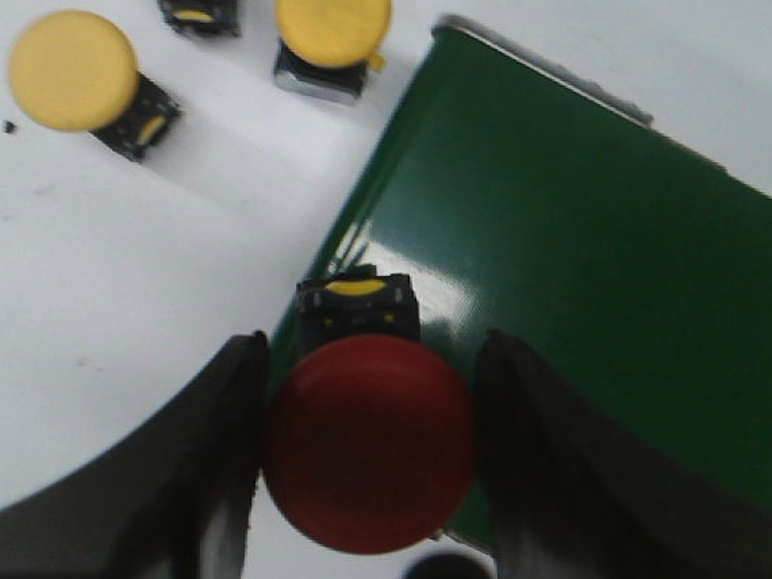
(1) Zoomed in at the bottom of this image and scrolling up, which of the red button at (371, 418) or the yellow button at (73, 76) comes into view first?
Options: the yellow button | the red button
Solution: the red button
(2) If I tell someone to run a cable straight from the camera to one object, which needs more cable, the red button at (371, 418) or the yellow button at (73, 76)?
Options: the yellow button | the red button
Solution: the yellow button
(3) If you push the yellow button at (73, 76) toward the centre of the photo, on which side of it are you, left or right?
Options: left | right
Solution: left
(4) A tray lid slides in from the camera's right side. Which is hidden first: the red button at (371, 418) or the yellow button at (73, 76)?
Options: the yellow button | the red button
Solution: the red button
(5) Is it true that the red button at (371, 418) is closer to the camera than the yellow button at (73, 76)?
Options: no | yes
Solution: yes
